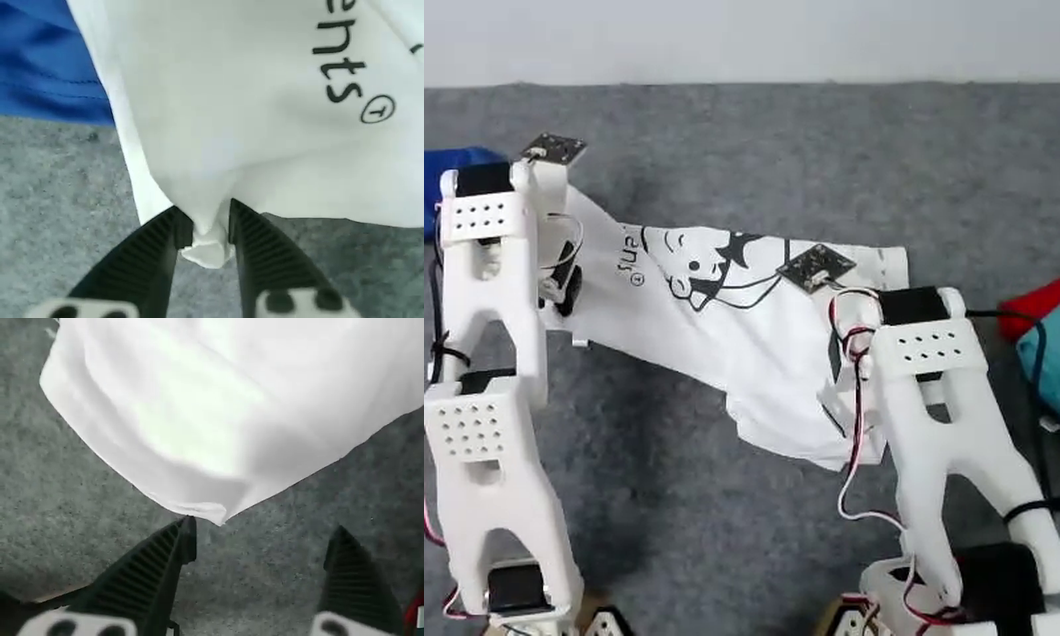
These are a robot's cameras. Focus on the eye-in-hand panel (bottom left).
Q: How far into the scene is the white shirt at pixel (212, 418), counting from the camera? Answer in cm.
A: The camera is 15.3 cm from the white shirt at pixel (212, 418).
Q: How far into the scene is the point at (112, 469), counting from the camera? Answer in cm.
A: The camera is 16.8 cm from the point at (112, 469).
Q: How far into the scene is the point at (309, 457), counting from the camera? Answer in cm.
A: The camera is 16.2 cm from the point at (309, 457).
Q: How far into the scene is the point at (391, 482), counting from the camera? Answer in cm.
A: The camera is 16.8 cm from the point at (391, 482).
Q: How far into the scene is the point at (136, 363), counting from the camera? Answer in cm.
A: The camera is 14.2 cm from the point at (136, 363).
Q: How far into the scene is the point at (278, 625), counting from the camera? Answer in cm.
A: The camera is 22.6 cm from the point at (278, 625).
